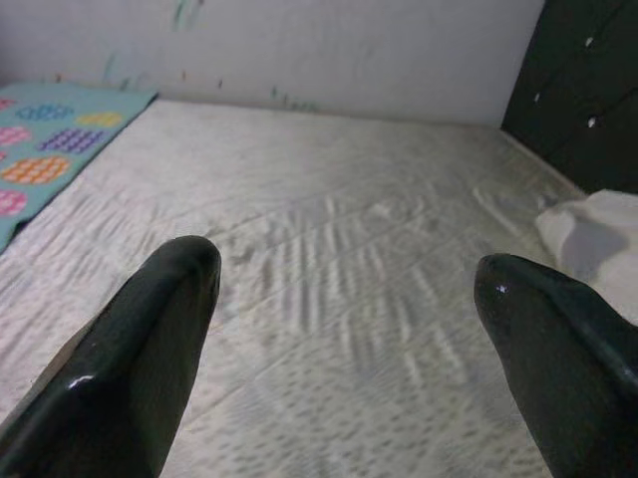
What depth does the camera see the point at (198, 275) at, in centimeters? 8.6 cm.
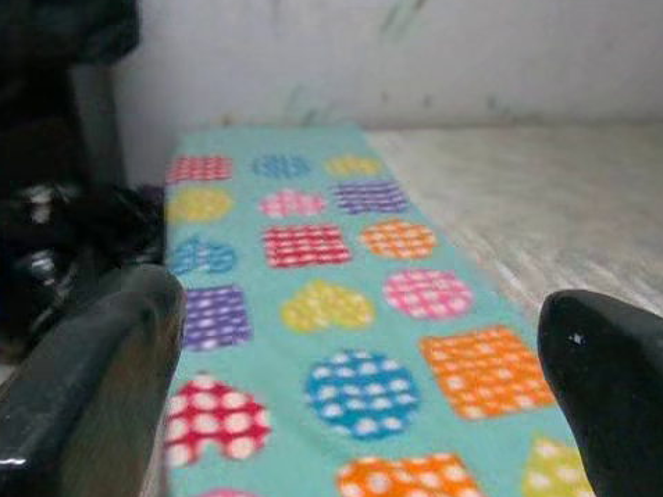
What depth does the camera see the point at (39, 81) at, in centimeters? 89.5 cm.
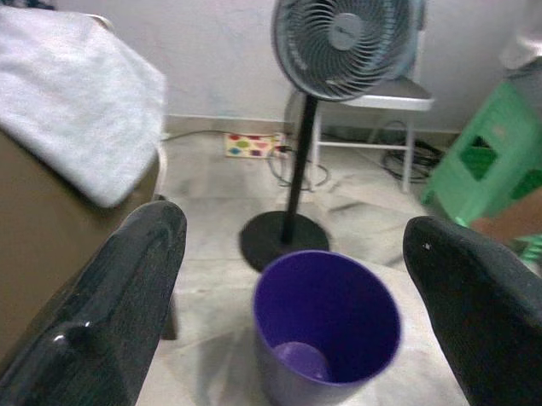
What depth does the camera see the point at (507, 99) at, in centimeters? 100.3 cm.
